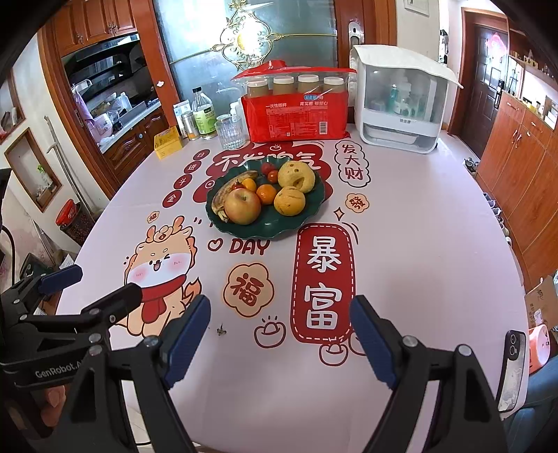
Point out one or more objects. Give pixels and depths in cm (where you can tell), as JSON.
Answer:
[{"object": "apple", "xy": [242, 206], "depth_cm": 35.4}, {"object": "phone", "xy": [511, 369]}, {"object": "dark green plate", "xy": [307, 214], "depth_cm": 36.9}]

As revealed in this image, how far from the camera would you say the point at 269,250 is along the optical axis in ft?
1.180

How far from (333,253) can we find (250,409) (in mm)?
270

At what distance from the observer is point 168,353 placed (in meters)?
0.070

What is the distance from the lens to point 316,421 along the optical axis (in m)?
0.195

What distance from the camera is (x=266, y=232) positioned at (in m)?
0.366

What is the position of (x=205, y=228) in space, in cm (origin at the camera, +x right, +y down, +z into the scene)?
(-14.8, -2.2, 40.6)

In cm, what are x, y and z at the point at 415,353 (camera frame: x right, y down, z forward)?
(5.7, 4.8, 6.7)

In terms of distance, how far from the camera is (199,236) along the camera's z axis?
395mm

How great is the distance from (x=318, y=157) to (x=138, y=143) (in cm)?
156.1

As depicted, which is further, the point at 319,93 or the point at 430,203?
the point at 319,93

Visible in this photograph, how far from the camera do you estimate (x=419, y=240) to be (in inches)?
13.14

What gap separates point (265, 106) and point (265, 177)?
0.696 feet

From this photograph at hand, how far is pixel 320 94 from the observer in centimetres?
44.6

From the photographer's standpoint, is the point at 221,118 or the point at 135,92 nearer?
the point at 221,118

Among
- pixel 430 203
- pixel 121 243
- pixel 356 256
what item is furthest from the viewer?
pixel 121 243

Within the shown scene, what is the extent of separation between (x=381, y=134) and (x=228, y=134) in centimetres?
43.6

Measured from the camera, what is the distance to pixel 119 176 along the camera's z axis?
1165 millimetres
